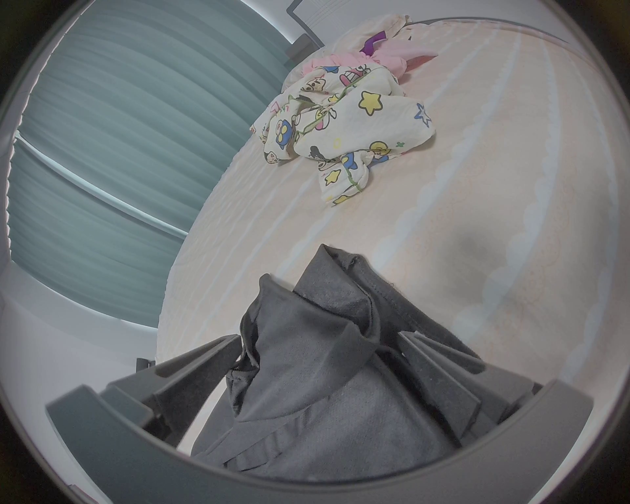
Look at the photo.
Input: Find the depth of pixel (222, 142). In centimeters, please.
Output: 108.5
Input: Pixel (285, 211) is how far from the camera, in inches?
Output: 9.5
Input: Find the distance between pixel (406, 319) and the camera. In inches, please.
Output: 3.8
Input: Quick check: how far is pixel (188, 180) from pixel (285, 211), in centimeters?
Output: 140.1
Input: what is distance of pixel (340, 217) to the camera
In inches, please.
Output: 6.7
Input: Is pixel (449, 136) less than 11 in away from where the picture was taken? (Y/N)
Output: Y
